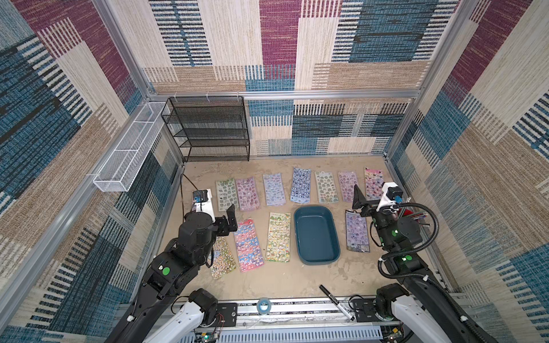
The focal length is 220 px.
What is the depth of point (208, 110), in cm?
104.6
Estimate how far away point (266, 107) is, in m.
1.031
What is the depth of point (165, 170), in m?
1.107
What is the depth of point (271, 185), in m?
1.099
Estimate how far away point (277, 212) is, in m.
1.016
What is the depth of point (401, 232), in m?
0.538
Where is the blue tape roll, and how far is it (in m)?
(263, 305), 0.780 m
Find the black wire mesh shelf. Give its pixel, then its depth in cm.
(204, 128), 112.0 cm
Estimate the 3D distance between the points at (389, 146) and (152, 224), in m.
1.279
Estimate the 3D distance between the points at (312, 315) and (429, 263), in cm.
52.0
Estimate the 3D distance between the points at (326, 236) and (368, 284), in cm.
22.9
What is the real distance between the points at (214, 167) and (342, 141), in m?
0.724
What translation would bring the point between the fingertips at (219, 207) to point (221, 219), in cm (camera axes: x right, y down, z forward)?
3.2, 1.8, -10.5
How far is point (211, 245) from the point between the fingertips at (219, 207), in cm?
16.5
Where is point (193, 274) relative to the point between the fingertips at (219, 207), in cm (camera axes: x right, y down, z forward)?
-0.1, 11.8, -21.4
